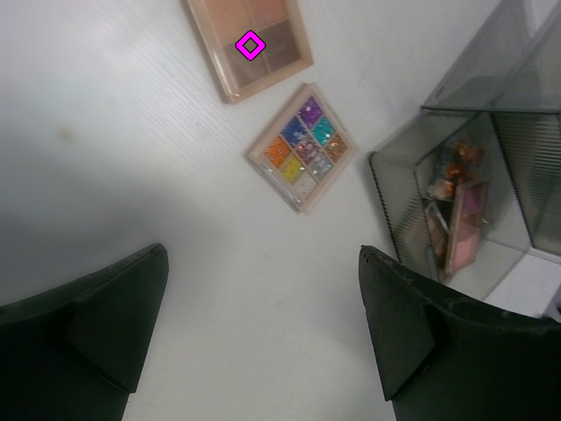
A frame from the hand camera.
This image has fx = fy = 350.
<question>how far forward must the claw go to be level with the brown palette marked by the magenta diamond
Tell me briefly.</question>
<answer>About 132 mm, forward only.</answer>
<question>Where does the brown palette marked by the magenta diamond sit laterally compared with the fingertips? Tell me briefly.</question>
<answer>Looks like 10 mm to the left.</answer>
